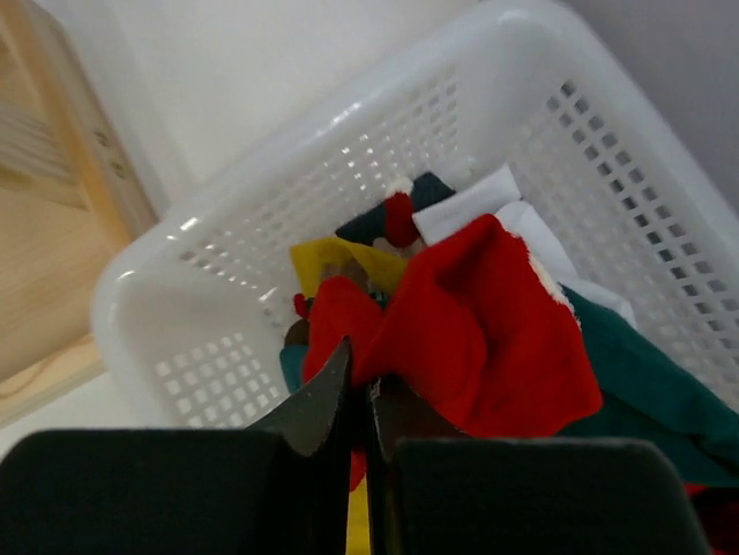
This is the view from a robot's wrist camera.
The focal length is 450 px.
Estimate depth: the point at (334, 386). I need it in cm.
10.1 cm
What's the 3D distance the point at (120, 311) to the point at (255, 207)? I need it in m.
0.078 m
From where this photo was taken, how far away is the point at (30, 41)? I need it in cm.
27.0 cm
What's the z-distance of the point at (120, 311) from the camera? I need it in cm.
20.7 cm
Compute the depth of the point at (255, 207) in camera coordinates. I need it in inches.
8.5 in
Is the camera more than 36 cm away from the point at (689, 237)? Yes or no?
No
